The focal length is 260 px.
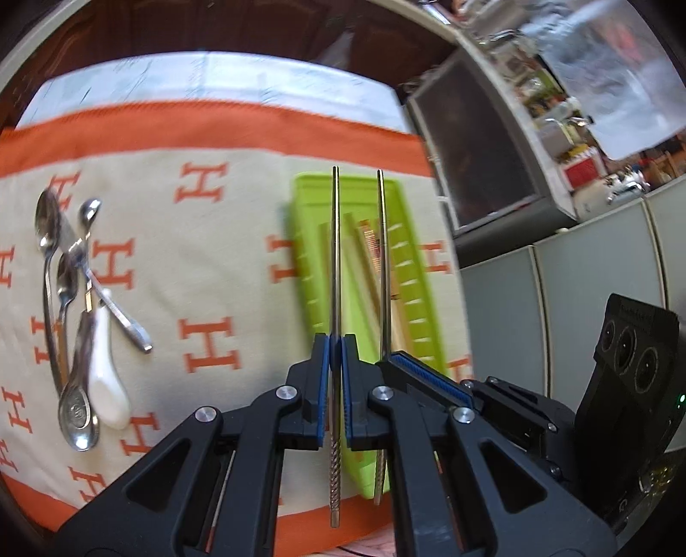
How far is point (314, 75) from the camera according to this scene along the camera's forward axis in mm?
333

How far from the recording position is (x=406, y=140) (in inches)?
13.90

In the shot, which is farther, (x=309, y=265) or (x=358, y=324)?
(x=358, y=324)

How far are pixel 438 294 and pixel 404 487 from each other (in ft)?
0.923

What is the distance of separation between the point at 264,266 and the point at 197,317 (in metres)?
0.074

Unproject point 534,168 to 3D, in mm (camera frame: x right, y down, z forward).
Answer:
(467, -238, 460)

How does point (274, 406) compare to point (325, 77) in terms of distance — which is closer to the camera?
point (274, 406)

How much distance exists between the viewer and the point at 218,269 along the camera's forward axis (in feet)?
0.690

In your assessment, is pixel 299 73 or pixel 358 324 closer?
pixel 358 324

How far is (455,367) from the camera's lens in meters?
0.284

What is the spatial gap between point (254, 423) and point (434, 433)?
0.171 ft

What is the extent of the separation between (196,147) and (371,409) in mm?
274

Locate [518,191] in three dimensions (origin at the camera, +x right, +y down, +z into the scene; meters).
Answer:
(0.447, -0.190, 0.518)

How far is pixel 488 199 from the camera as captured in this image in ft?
1.969

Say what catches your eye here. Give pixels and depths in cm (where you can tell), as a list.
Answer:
- white ceramic spoon (105, 364)
- metal chopstick (335, 257)
- grey appliance (480, 141): 59.7 cm
- lime green tray (306, 240): 20.5 cm

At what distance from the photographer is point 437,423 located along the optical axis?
6.5cm

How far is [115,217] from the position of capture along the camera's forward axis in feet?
0.575

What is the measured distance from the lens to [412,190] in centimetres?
33.1
